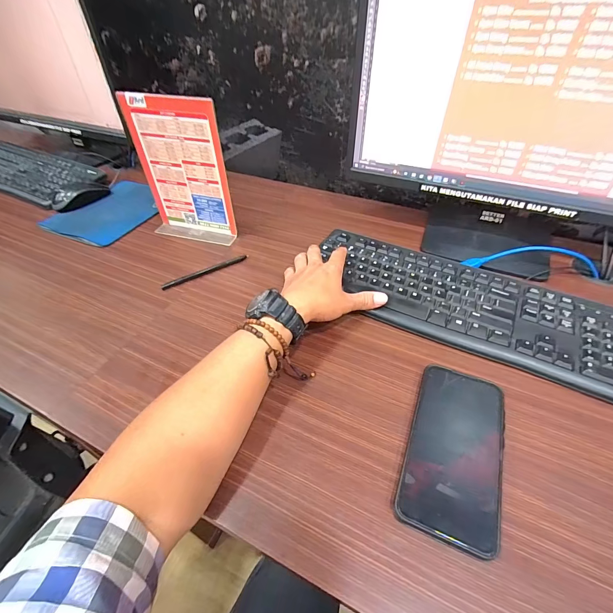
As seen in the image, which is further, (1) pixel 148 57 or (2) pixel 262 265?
(1) pixel 148 57

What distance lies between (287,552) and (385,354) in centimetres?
22.2

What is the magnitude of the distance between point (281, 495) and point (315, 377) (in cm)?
12.4

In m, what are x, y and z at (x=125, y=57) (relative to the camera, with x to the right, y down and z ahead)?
(-0.421, -0.579, 0.746)

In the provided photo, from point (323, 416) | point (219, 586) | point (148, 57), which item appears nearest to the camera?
point (323, 416)

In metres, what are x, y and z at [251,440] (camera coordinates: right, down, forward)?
(-0.054, 0.132, 0.316)

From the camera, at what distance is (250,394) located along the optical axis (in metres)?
0.298

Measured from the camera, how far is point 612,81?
36.3 centimetres

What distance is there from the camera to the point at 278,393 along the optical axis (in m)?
0.352

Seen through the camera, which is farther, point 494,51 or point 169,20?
point 169,20

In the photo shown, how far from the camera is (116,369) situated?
1.225ft

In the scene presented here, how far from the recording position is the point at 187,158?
49.8cm

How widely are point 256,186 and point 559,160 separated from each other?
1.688 ft

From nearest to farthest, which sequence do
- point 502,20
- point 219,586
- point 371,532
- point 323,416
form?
1. point 371,532
2. point 323,416
3. point 502,20
4. point 219,586

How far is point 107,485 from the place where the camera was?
228mm

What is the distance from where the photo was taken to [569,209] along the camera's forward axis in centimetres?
45.4

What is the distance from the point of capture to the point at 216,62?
66.2 cm

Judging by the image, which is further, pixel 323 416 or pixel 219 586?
pixel 219 586

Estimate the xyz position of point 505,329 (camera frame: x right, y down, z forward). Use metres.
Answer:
(0.237, 0.028, 0.384)

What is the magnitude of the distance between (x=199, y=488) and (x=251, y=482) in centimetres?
5.4

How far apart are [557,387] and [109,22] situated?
1057 mm

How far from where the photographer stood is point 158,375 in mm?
372

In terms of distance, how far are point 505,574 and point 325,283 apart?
297 millimetres
